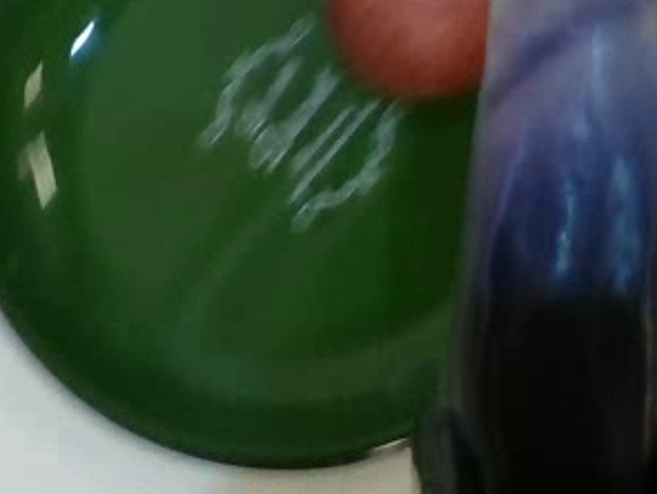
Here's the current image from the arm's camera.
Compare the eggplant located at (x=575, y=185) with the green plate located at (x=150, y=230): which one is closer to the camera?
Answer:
The eggplant
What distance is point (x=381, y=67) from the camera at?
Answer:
40.0cm
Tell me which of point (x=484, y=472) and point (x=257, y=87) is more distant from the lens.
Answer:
Point (x=257, y=87)
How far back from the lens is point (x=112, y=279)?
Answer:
44.8cm
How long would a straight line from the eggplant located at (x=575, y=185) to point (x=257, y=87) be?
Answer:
29.3cm
